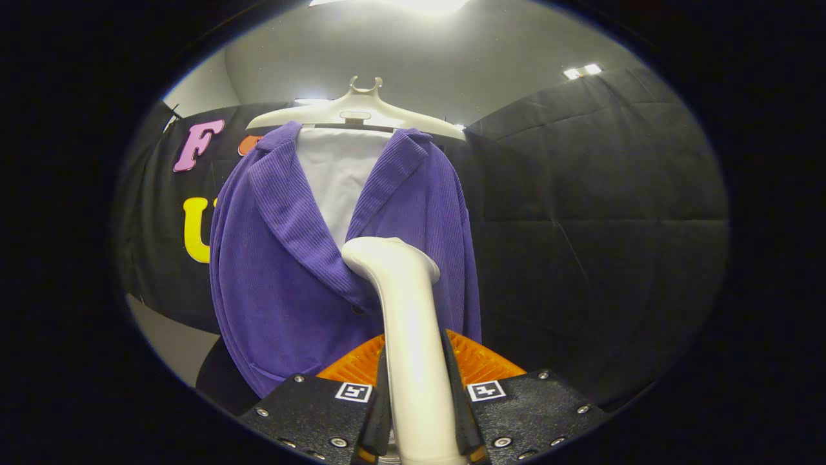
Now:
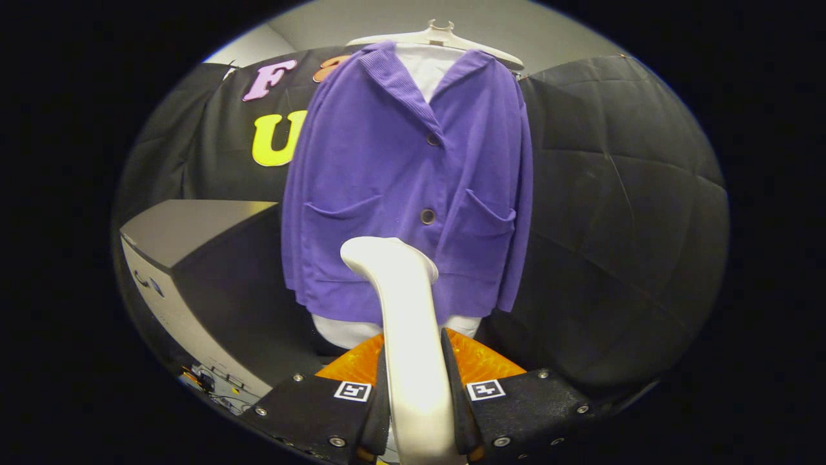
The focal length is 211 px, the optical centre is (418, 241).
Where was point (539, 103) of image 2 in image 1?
[477, 162]
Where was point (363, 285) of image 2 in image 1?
hidden
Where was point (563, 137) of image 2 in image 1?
[503, 205]
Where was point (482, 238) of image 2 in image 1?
hidden
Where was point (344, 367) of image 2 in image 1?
on the gripper
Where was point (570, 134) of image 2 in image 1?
[511, 201]
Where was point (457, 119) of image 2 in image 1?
hidden
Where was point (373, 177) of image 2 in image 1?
[304, 355]
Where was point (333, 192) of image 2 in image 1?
[268, 366]
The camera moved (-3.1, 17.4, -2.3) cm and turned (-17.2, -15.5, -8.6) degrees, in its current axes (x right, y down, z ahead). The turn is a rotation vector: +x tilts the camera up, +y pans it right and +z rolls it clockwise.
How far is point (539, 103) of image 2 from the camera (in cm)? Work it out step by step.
Match in image 1: (477, 162)
Lens distortion: too large to triangulate
Depth ≈ 62.7 cm
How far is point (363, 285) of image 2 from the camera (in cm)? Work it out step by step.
Match in image 1: hidden, so can't triangulate
Depth ≈ 32.7 cm
